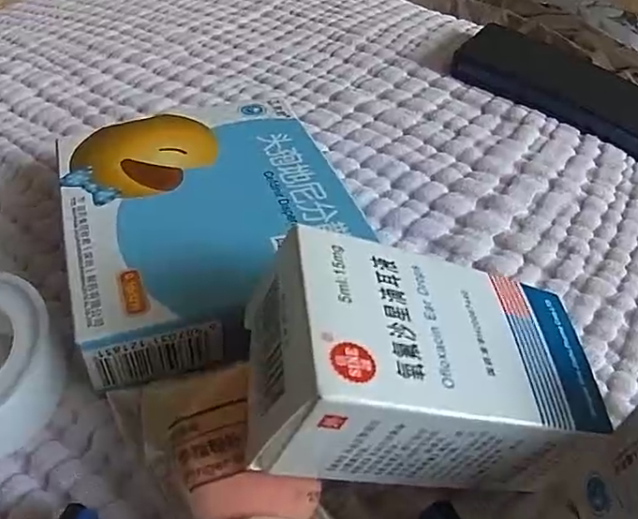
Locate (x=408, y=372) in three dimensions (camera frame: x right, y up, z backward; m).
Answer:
(0.016, -0.019, -0.097)

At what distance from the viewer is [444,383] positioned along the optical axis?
0.325 feet

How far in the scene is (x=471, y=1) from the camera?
1.205 meters

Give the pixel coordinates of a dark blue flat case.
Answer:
(600, 121)

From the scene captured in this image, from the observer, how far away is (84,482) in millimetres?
116

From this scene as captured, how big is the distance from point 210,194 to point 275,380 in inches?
2.77

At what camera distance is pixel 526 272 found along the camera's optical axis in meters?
0.178

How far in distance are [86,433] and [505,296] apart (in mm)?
103

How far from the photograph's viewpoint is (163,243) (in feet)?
0.459

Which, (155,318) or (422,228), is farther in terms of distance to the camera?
(422,228)

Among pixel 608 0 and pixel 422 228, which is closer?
pixel 422 228

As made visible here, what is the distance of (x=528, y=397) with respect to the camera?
10.6cm

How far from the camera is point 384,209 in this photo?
0.191m

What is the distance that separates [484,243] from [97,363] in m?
0.125

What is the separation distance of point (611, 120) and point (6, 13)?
364 mm

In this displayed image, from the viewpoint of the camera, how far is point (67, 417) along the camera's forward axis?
0.127 m

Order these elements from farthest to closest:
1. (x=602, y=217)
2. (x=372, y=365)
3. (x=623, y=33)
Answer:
1. (x=623, y=33)
2. (x=602, y=217)
3. (x=372, y=365)

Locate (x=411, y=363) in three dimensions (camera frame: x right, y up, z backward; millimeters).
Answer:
(16, -18, -99)
